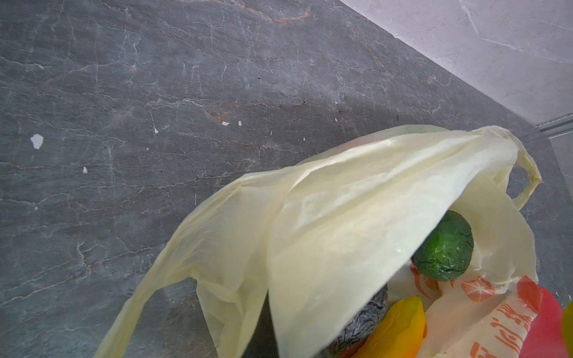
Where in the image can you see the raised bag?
(340,217)

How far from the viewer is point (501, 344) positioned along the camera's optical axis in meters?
0.16

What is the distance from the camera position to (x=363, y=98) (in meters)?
0.29

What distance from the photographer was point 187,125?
0.18m

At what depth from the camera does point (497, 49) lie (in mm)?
406

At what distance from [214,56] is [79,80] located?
11.4cm

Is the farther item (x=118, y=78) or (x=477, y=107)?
(x=477, y=107)

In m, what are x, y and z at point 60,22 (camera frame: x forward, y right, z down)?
(0.167, -0.188, -0.115)

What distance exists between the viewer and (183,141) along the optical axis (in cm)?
17.9

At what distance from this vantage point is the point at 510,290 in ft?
0.71

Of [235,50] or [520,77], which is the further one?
[520,77]

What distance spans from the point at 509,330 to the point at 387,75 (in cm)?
31.7

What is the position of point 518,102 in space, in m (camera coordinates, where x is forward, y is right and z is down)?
(0.519, 0.602, -0.163)

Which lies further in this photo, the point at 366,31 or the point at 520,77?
the point at 520,77

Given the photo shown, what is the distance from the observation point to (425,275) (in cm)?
22.0

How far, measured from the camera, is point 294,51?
262 millimetres

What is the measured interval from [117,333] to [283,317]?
0.434 ft

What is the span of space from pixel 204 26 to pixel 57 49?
12.5 centimetres
